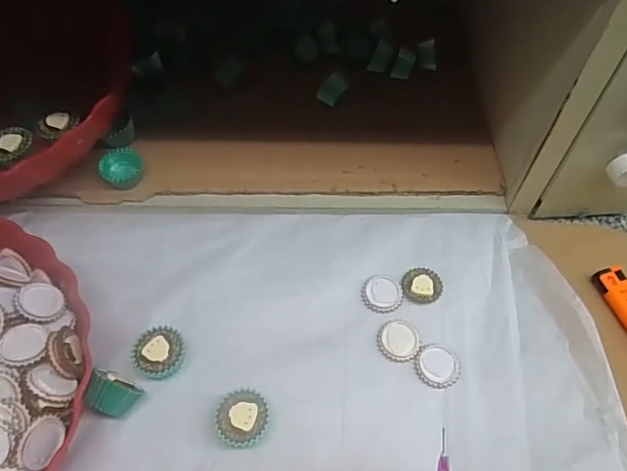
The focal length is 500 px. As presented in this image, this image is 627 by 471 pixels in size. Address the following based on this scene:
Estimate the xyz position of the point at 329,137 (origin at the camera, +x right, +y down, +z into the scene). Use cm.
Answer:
(1.4, -8.7, 44.2)

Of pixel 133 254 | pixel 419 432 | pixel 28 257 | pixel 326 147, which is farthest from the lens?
pixel 326 147

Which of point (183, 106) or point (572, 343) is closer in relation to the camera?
point (572, 343)

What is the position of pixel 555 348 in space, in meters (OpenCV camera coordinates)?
(0.161, 0.075, 0.328)

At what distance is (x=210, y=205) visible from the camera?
399 mm

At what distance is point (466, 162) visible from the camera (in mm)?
421

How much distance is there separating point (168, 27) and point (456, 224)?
0.339 meters

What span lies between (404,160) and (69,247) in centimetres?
27.4

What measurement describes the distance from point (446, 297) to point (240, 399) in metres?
0.159

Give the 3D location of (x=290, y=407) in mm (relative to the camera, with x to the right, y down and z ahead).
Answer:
(-14, 109, 321)

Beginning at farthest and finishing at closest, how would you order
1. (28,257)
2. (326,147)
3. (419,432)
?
(326,147) > (28,257) > (419,432)

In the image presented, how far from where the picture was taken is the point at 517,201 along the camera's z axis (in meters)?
0.391

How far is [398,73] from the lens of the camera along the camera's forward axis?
0.471 metres

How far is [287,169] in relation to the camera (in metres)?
0.421

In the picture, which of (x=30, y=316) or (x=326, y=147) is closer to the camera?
(x=30, y=316)

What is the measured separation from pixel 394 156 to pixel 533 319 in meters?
0.175

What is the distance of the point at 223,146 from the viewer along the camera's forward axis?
0.430 m

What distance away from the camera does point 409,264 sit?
373 millimetres

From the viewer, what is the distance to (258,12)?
1.678 ft

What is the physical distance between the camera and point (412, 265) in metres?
0.372

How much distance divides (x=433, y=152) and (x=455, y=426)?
0.228m

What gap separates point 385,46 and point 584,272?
0.266 metres
